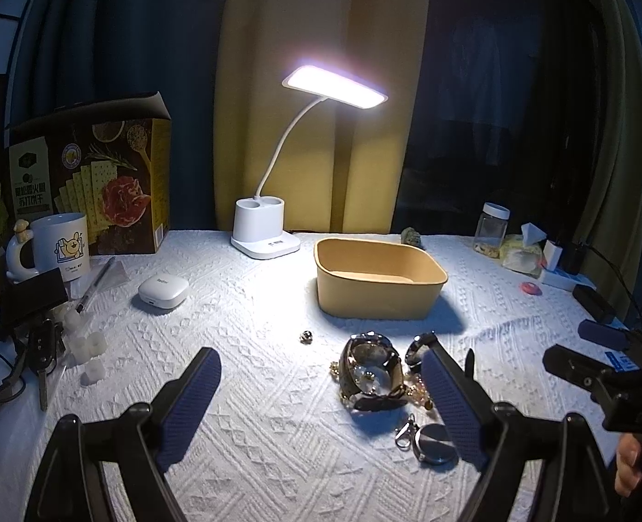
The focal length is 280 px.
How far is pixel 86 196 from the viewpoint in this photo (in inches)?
12.53

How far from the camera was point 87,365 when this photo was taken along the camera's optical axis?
18.3 centimetres

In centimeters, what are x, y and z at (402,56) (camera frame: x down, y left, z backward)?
(-37.1, -14.7, -39.9)

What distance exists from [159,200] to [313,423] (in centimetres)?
40.5

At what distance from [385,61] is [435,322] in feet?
1.457

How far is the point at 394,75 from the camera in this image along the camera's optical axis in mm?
421

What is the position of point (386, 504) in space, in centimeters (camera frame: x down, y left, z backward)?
(16.1, -4.4, -13.3)

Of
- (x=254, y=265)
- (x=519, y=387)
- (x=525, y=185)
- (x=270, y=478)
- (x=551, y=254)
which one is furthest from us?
(x=525, y=185)

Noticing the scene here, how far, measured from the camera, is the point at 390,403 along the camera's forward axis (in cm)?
20.5

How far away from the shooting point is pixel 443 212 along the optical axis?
686 millimetres

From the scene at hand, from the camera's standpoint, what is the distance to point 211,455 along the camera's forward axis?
15.2 centimetres

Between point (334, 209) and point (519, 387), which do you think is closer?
point (519, 387)

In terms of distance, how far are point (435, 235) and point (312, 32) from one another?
0.520m

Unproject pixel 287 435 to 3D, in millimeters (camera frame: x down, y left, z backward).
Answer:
(129, 25, -180)

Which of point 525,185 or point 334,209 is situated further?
point 525,185

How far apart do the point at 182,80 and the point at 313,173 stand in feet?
1.048

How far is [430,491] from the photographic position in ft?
0.460

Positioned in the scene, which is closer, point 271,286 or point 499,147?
point 271,286

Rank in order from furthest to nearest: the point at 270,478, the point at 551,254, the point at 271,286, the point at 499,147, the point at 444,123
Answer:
the point at 499,147 > the point at 444,123 > the point at 551,254 > the point at 271,286 > the point at 270,478

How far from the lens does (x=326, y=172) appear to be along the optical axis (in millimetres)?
529

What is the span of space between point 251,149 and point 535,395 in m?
0.547

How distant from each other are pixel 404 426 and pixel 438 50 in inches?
29.24

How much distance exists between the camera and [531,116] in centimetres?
68.7
